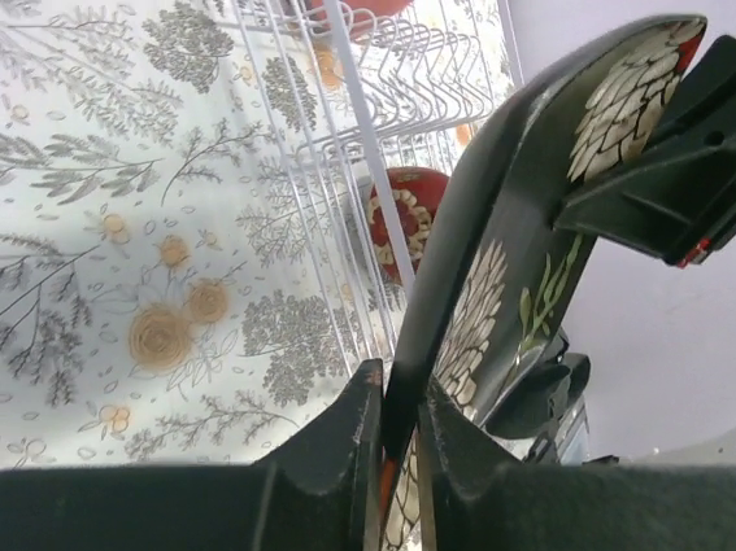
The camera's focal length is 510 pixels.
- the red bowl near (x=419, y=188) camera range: 43.7 cm
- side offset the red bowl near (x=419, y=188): right by 1.2 cm
